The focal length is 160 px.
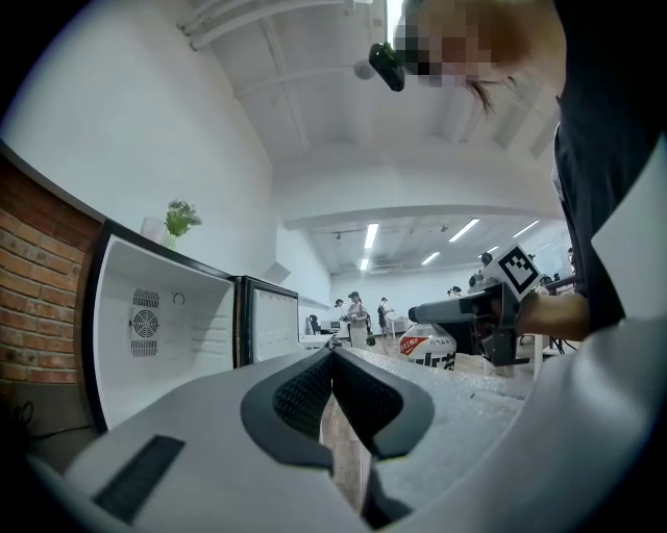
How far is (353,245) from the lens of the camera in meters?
4.177

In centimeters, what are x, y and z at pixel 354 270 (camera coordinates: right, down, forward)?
(76.2, 11.7, 523.5)

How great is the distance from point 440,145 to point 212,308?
310.5 centimetres

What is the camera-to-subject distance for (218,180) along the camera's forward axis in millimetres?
951

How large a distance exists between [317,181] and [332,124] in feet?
2.798

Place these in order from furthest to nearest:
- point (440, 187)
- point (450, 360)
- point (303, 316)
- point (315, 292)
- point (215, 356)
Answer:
point (315, 292) > point (303, 316) > point (440, 187) > point (215, 356) > point (450, 360)

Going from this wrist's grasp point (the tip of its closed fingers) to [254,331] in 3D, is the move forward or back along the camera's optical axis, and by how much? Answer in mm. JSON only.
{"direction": "forward", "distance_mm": 365}

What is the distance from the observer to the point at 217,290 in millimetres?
462

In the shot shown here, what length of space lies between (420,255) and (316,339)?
4322 mm

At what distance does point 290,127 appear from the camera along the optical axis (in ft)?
4.818

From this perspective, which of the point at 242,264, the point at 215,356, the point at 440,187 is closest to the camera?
the point at 215,356

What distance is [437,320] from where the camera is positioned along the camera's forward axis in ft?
0.612

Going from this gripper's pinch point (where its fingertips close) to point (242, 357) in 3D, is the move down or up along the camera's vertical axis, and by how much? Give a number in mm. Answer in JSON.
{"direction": "down", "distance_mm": 237}

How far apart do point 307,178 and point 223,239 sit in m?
1.306

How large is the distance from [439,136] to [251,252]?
312.0cm

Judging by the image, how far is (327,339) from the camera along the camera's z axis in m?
2.288

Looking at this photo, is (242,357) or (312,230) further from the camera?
(312,230)

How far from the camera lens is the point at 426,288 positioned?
4781mm

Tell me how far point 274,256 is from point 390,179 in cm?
156.8

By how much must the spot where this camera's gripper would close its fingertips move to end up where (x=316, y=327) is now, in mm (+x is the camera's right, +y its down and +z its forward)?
(-372, 1346, 3349)

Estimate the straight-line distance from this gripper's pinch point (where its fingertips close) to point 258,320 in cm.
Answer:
49.8

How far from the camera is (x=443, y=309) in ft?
0.601

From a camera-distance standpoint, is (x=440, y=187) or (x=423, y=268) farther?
(x=423, y=268)

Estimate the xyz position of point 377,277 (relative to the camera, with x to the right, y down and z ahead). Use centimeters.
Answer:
(152.7, 36.1, 513.4)

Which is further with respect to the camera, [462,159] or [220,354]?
[462,159]

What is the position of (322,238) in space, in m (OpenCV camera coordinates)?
(-0.235, -0.680, 3.783)

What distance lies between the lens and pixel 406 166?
1.687 metres
